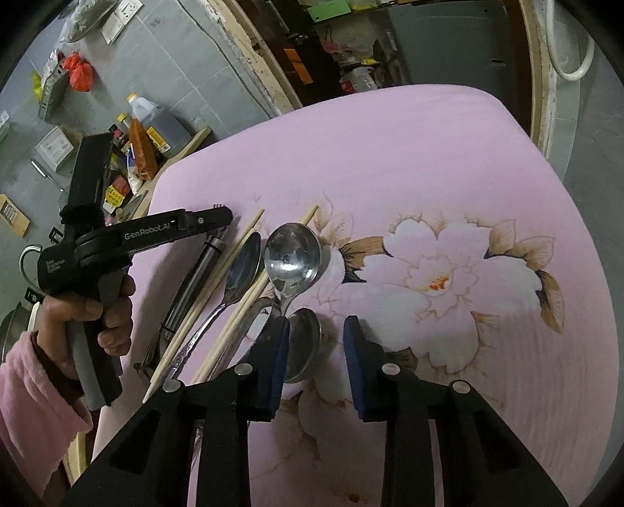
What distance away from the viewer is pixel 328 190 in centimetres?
18.1

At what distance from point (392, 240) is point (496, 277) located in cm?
6.4

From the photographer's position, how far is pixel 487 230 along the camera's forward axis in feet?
0.352

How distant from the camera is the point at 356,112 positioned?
0.690 feet

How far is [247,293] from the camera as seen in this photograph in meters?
0.161

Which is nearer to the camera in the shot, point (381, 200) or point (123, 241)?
point (123, 241)

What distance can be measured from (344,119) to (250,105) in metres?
0.442

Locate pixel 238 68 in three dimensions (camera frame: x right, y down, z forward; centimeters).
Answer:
(-18.0, -46.9, 41.5)

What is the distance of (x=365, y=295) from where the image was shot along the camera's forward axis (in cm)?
12.4

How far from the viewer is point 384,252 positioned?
133 mm

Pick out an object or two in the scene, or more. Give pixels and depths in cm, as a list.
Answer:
- cloth-covered table (429, 155): 15.3 cm

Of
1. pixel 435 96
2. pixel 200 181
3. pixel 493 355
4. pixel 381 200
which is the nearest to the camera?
pixel 493 355

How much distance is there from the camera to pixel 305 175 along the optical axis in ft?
0.665

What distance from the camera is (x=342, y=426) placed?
91 millimetres

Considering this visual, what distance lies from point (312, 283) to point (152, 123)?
0.654 meters

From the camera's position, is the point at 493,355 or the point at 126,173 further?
the point at 126,173

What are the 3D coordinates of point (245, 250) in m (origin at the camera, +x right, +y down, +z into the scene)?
(-0.050, -0.009, 0.171)

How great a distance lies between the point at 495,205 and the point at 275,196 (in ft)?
0.575
